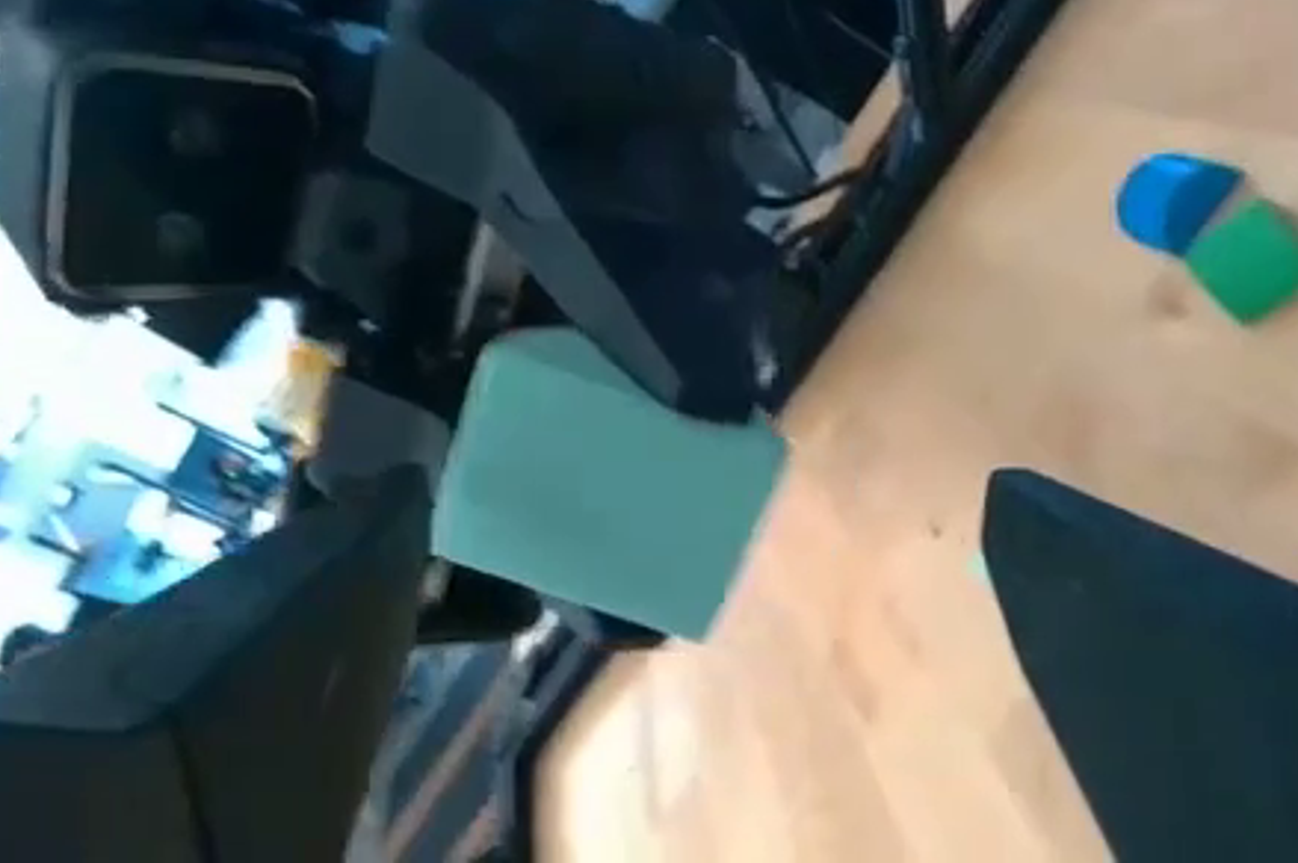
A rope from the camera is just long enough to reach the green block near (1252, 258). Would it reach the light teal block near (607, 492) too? yes
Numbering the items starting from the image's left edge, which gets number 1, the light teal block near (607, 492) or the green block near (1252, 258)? the light teal block
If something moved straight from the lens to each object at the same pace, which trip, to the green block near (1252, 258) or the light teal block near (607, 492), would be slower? the green block
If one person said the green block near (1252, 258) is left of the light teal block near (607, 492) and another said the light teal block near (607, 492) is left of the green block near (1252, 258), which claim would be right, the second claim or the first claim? the second claim
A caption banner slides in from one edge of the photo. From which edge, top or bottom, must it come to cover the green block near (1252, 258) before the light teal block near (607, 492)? top
